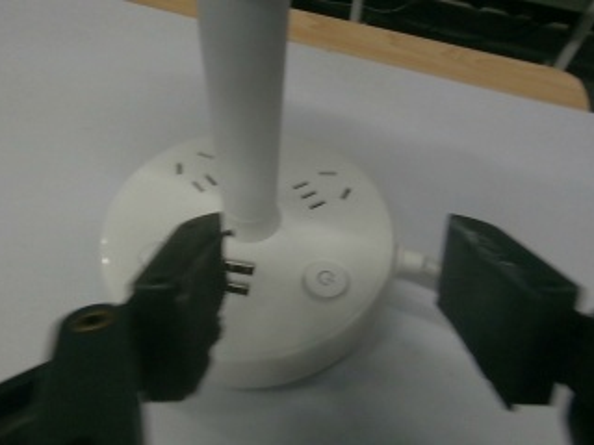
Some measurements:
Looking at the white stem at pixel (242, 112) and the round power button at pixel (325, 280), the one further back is the round power button.
